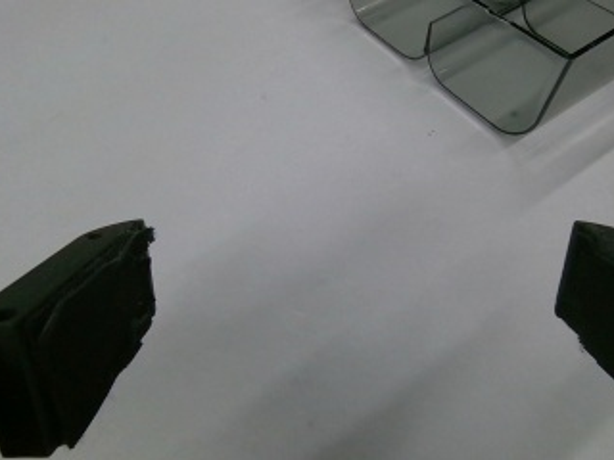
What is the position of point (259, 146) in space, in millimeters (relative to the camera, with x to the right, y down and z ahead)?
(-20, -36, 183)

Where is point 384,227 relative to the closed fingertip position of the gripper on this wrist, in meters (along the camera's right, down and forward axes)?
(0.015, -0.009, 0.044)

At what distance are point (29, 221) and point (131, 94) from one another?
0.250 feet

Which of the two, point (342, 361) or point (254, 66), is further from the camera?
point (254, 66)

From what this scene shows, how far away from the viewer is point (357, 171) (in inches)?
6.74

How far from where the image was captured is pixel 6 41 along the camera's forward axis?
24.0 centimetres

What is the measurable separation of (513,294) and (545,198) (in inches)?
1.72

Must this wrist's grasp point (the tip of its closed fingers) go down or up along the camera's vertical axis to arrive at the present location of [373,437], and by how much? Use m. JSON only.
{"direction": "down", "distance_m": 0.054}

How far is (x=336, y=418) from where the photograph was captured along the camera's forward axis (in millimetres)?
126

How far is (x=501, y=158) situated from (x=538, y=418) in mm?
98

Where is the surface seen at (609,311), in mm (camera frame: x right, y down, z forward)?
(57, 15, 75)

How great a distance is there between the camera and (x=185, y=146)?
7.38 inches

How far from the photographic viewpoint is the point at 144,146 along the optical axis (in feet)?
0.62

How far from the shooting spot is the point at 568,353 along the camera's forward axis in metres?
0.13

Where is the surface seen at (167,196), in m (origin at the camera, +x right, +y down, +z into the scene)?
(-0.057, -0.014, 0.175)

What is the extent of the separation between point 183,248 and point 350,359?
7.6 cm

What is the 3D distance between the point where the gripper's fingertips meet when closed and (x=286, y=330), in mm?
44

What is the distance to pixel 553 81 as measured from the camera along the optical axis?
0.14m

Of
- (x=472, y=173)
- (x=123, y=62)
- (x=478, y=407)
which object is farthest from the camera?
(x=123, y=62)

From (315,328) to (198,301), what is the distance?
1.70 inches

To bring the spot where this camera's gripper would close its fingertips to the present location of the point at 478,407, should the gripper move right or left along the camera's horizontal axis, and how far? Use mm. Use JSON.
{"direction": "right", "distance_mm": 38}

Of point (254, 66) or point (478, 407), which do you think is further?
point (254, 66)

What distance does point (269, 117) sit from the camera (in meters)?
0.19

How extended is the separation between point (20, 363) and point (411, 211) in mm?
132

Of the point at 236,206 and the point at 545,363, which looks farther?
the point at 236,206

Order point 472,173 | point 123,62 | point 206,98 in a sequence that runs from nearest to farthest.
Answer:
point 472,173 < point 206,98 < point 123,62

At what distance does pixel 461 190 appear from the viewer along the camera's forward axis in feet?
0.53
